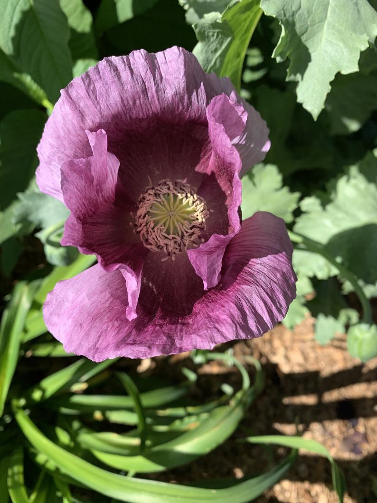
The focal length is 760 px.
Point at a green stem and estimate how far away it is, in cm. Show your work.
Position in the image: (341, 270)
Edge pixels: (290, 230), (372, 322)
Apparent size = √((372 − 290)² + (322 − 230)²) = 123 px
True size ≈ 5.1 cm
Distance = focal length × true size ÷ apparent size = 760 × 5.1 ÷ 123 = 31.5 cm
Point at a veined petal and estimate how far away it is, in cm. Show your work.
Position in the image: (124, 105)
Edge pixels: (38, 147), (201, 68)
Apparent size = √((201 − 38)² + (147 − 68)²) = 181 px
True size ≈ 6.2 cm
Distance = focal length × true size ÷ apparent size = 760 × 6.2 ÷ 181 = 26.0 cm
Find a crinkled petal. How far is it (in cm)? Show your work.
Position in the image: (174, 333)
Edge pixels: (53, 335), (293, 272)
Apparent size = √((293 − 53)² + (335 − 272)²) = 248 px
True size ≈ 8.5 cm
Distance = focal length × true size ÷ apparent size = 760 × 8.5 ÷ 248 = 26.0 cm
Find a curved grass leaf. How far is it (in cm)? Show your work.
Position in the image: (184, 442)
Edge pixels: (108, 465), (259, 389)
Apparent size = √((259 − 108)² + (465 − 389)²) = 169 px
True size ≈ 8.4 cm
Distance = focal length × true size ÷ apparent size = 760 × 8.4 ÷ 169 = 37.8 cm
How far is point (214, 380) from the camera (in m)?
0.467
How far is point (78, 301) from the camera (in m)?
0.265
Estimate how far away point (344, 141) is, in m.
0.453
